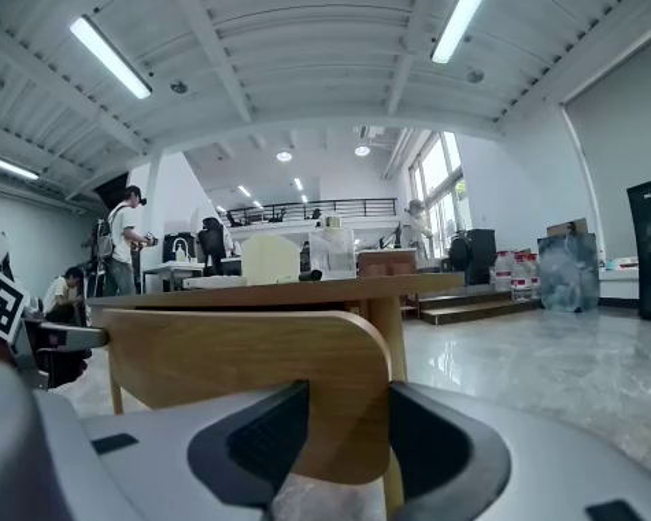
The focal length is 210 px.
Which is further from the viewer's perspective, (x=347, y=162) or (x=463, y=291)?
(x=347, y=162)

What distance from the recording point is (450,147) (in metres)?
4.707

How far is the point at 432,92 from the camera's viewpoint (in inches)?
88.04

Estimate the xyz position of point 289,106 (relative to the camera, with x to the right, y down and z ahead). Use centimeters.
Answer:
(-53.8, -217.9, 259.9)

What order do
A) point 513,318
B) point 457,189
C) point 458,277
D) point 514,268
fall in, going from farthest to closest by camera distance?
1. point 457,189
2. point 514,268
3. point 513,318
4. point 458,277

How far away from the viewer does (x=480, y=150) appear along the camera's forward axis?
3.146 meters

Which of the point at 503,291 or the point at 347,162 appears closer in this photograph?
the point at 503,291

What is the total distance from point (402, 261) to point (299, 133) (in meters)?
7.077

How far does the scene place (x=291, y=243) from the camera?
462 mm

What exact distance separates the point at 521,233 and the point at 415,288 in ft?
12.248

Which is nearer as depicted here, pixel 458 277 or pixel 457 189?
pixel 458 277

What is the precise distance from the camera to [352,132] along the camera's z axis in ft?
23.026

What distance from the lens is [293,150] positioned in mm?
7239

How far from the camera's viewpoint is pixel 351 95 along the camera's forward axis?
2.437 m

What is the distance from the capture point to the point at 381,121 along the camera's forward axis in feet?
8.531

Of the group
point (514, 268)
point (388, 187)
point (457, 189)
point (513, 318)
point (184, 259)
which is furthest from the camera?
point (388, 187)

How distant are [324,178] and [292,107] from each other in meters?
4.679

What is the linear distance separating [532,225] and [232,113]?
4.630 metres

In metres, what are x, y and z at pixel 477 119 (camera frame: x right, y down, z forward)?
(2.385, -2.355, 2.518)

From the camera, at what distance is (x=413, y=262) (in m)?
2.049

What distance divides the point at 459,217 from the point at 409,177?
2989mm

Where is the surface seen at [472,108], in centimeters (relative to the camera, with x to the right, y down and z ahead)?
(217.7, -240.9, 237.2)

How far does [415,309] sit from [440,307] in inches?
11.06
